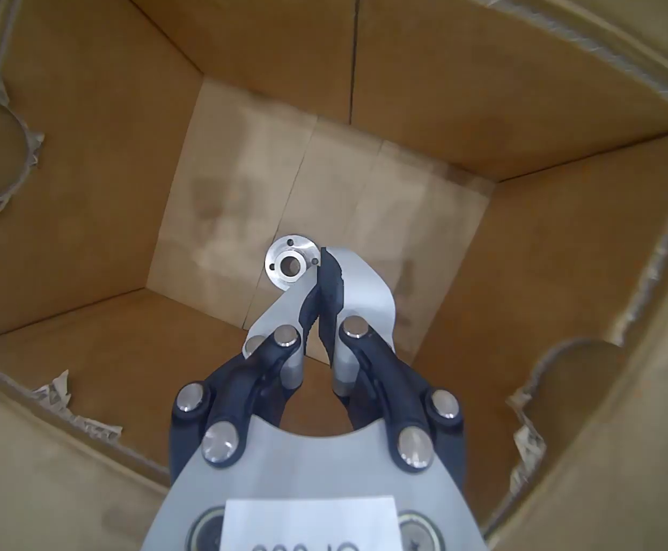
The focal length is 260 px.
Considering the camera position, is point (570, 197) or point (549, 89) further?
point (570, 197)

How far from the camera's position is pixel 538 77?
9.7cm

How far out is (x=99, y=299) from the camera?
0.206 m

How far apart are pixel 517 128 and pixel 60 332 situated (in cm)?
31.1

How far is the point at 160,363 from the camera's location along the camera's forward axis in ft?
0.578

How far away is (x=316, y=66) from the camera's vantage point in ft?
0.503

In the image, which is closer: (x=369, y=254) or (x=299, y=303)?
(x=299, y=303)

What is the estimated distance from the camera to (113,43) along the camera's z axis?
0.452 feet

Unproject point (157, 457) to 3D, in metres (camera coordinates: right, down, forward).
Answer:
(-0.089, 0.093, 0.122)

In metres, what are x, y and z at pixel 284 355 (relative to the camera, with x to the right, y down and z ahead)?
(-0.016, 0.025, 0.080)

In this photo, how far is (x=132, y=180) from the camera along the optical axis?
7.78 inches

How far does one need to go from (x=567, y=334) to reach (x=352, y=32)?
0.578 feet

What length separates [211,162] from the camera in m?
0.238

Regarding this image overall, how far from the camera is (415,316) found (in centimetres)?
25.4

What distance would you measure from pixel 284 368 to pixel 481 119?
0.543ft

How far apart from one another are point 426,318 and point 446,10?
223 mm

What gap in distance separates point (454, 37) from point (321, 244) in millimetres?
177

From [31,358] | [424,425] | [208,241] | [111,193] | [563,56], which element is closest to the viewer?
[424,425]

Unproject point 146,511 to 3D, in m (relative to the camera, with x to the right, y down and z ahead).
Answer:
(-0.087, 0.111, 0.108)

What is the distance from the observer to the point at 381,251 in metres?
0.245

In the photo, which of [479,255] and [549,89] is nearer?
[549,89]

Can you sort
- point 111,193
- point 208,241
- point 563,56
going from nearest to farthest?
point 563,56 → point 111,193 → point 208,241

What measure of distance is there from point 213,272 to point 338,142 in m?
0.177
